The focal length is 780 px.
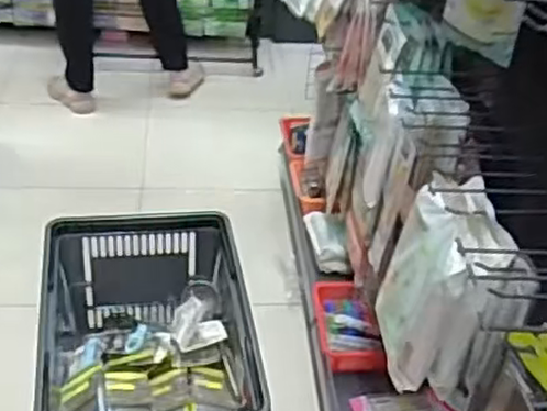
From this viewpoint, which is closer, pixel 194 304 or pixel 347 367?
pixel 194 304

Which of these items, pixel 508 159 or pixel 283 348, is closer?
pixel 508 159

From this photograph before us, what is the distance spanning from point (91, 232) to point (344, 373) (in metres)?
0.777

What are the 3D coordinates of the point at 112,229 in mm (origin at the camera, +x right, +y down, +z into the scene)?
(-293, 43, 1411)

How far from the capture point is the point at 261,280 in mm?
2402

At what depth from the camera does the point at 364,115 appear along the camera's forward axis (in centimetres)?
184.2

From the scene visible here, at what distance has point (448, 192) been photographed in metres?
1.300

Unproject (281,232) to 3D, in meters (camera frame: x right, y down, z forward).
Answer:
(0.028, 0.090, 2.589)

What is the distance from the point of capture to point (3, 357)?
222.8 cm

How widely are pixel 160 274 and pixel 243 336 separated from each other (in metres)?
0.327

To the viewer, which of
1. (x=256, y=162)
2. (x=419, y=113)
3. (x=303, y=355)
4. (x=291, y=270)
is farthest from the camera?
(x=256, y=162)

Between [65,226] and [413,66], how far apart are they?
0.795 metres

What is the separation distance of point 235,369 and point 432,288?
0.348 m

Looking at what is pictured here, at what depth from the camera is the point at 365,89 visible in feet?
5.985

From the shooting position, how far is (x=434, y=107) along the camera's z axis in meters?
1.577

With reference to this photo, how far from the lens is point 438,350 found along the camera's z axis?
4.255 ft

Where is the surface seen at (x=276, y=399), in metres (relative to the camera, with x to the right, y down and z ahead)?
(0.008, 0.552, 2.182)

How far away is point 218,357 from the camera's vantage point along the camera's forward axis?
123.9 cm

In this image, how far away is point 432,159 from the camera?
5.200ft

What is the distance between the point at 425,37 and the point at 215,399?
2.945 feet

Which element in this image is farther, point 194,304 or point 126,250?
point 126,250

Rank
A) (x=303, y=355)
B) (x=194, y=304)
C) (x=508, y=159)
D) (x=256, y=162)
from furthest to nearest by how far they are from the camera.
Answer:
(x=256, y=162) → (x=303, y=355) → (x=508, y=159) → (x=194, y=304)

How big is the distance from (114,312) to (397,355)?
0.534m
